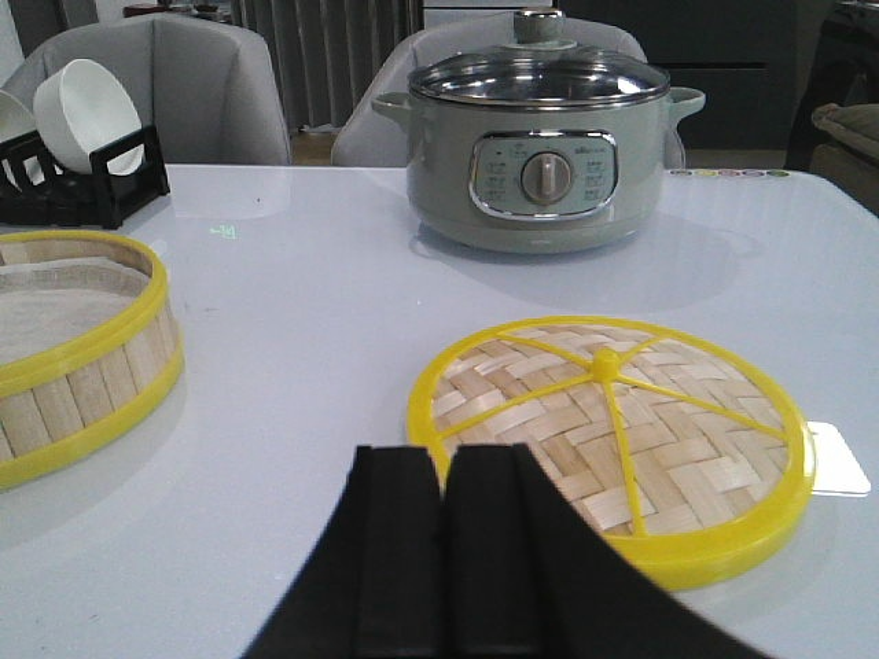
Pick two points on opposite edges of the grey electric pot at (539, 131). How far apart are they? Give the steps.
True size ≈ 20.6 cm
Opposite edges: (463, 242), (576, 44)
Apparent size = √((576 − 463)² + (242 − 44)²) = 228 px
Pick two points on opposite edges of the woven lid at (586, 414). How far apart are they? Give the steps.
True size ≈ 21.4 cm
Opposite edges: (451, 347), (797, 518)
Apparent size = √((797 − 451)² + (518 − 347)²) = 386 px
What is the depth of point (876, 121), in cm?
135.7
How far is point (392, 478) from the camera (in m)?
0.104
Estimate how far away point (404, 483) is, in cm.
10.2
